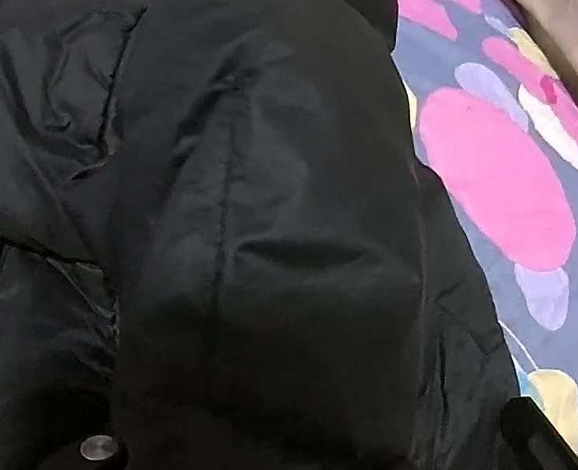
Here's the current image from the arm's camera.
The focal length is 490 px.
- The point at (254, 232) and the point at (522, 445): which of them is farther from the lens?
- the point at (522, 445)
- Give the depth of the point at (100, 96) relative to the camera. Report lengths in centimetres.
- 14.6 centimeters
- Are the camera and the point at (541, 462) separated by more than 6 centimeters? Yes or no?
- yes
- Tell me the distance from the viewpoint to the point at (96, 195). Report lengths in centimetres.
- 14.4 centimeters
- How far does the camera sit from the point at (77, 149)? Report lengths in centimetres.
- 14.6 centimeters
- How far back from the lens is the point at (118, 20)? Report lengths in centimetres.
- 15.4 centimeters
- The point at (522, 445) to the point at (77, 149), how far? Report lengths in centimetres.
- 18.6 centimeters
